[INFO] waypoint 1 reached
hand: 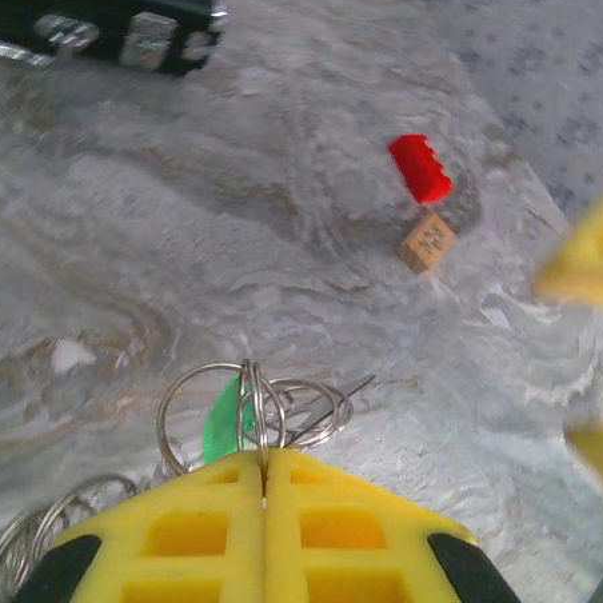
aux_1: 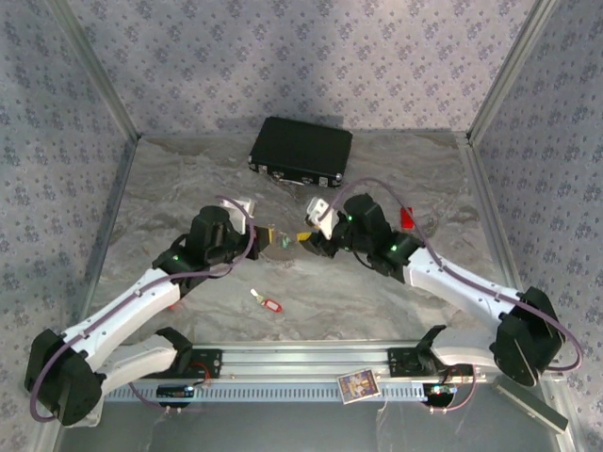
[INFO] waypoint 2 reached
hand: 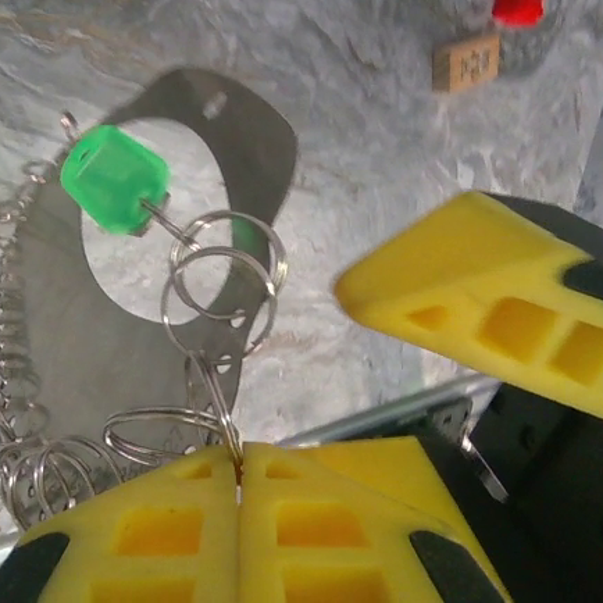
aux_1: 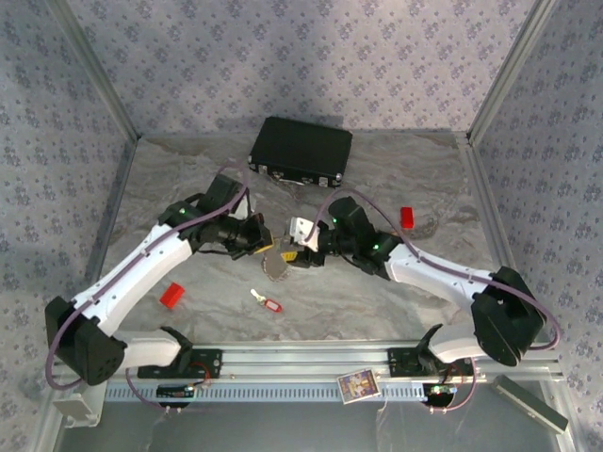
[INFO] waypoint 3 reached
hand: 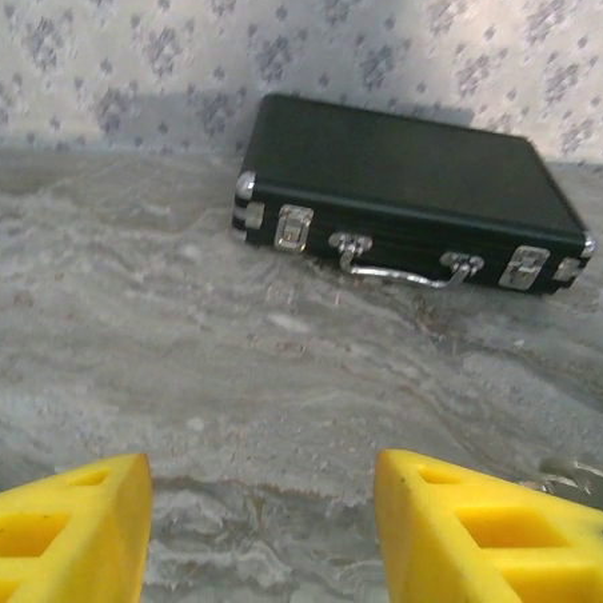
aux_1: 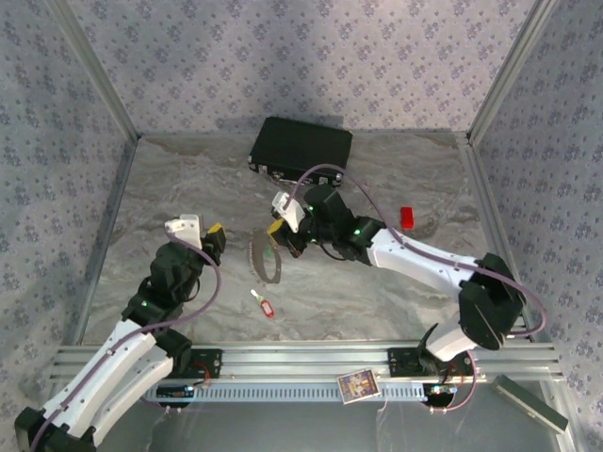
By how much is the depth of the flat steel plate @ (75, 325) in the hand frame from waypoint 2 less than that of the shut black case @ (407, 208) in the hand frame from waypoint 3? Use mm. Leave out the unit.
143
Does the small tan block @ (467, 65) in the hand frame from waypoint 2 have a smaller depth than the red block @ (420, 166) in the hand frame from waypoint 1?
yep
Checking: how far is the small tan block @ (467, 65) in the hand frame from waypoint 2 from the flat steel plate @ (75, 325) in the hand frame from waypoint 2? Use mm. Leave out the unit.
322
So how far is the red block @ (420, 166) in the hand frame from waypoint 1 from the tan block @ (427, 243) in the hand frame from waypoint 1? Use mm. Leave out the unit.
83
